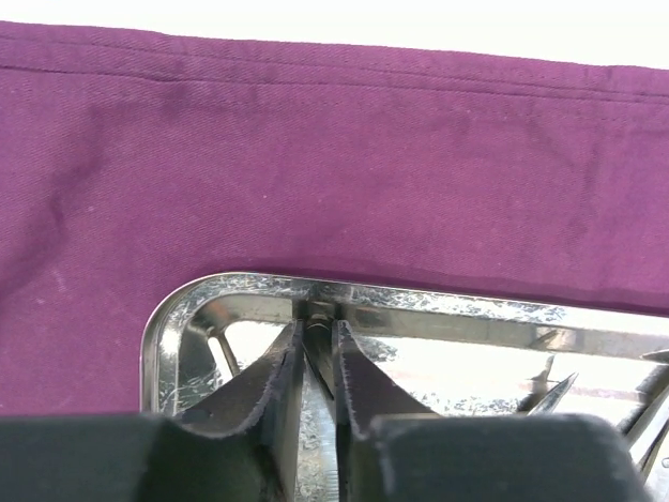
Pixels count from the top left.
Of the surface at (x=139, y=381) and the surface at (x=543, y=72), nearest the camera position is the surface at (x=543, y=72).
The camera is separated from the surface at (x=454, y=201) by 14 cm.
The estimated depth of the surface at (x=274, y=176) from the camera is 14 cm.
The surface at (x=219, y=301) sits 15 cm from the camera.
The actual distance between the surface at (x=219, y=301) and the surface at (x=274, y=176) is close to 5 cm.
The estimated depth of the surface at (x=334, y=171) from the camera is 14 cm.
